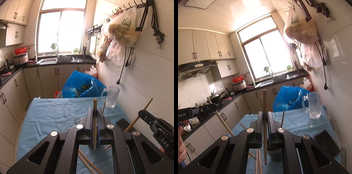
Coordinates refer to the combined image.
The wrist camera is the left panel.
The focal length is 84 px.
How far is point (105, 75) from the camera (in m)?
1.12
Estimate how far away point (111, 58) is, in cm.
71.7
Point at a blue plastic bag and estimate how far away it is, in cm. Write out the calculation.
Pixel: (82, 85)
Edges: (64, 84), (102, 82)
Span in the image = √((102 - 64)² + (84 - 82)²) = 38 px
Physical span ≈ 40.5 cm
Depth = focal length · physical span / span in the image = 84 · 40.5 / 38 = 89.5 cm
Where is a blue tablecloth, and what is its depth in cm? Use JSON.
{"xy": [52, 119], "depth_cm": 44.1}
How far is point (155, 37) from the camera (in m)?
0.35
